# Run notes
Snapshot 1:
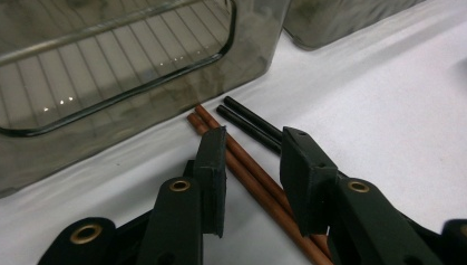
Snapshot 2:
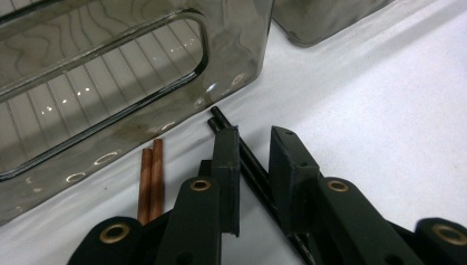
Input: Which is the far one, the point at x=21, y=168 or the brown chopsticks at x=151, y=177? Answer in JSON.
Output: {"estimate": "brown chopsticks at x=151, y=177"}
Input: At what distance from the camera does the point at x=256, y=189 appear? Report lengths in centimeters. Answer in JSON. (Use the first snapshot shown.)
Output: {"estimate_cm": 11.2}
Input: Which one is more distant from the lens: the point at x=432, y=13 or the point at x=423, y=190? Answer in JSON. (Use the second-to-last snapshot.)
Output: {"estimate": "point at x=432, y=13"}
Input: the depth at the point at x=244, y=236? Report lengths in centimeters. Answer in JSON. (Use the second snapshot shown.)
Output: {"estimate_cm": 10.5}
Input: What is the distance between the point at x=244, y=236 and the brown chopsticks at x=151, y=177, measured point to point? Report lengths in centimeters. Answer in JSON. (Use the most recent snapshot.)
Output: {"estimate_cm": 5.0}
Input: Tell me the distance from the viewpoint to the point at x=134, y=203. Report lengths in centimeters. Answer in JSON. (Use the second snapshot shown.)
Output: {"estimate_cm": 11.0}
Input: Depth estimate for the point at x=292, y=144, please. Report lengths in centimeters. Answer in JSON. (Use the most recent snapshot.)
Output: {"estimate_cm": 8.2}
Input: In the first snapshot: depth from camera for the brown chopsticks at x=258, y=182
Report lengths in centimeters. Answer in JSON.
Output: {"estimate_cm": 11.5}
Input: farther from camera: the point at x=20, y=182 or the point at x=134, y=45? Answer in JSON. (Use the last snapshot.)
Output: {"estimate": "point at x=134, y=45"}
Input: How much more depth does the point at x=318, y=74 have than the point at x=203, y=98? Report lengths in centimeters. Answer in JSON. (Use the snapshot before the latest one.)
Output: {"estimate_cm": 2.0}
